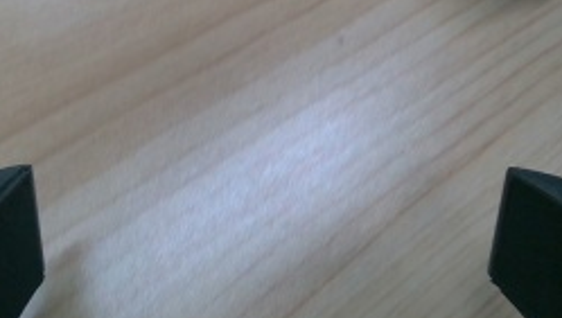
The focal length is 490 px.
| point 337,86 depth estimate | 14.2 cm |
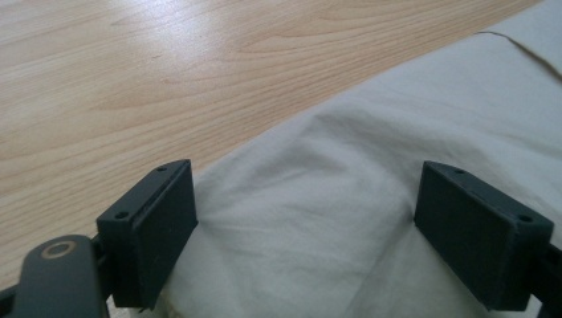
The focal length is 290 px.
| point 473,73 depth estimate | 13.7 cm |
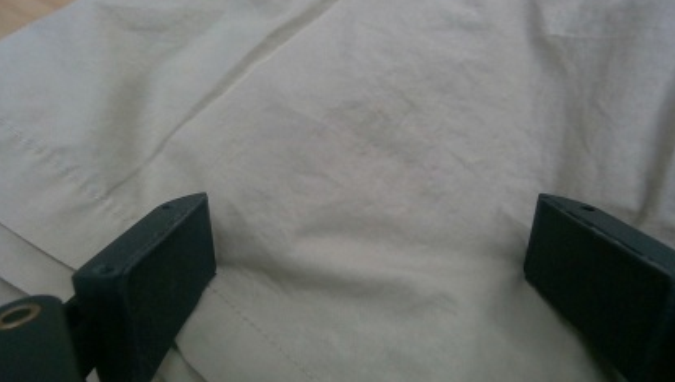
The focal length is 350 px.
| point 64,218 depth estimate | 10.3 cm |
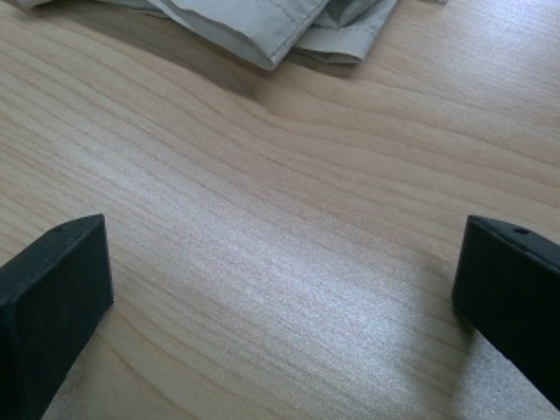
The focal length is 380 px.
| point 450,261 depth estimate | 10.7 cm |
